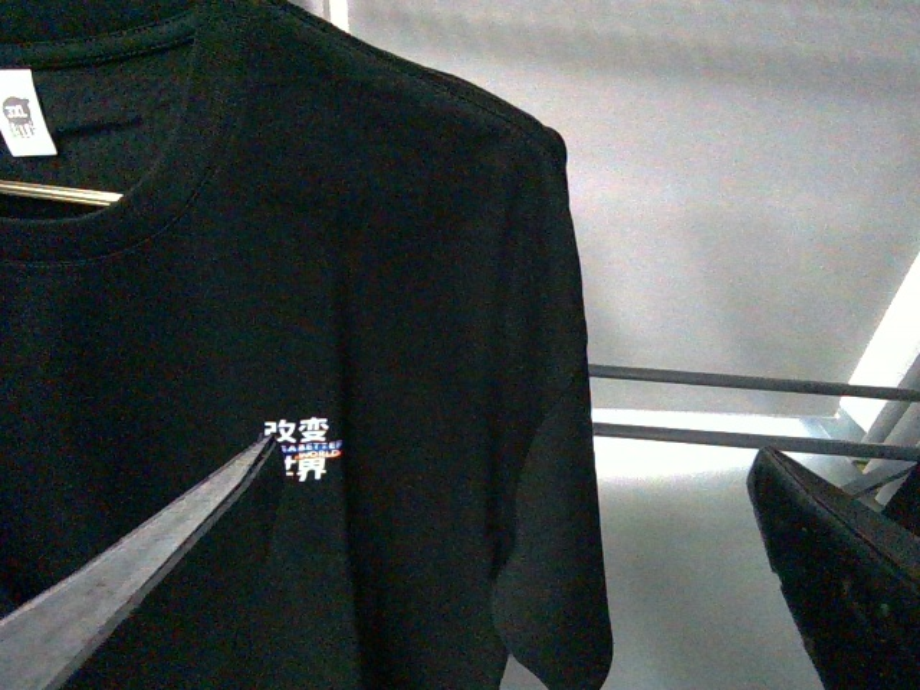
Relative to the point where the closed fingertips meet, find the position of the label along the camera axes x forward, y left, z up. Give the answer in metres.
(0.133, 0.188, 0.120)

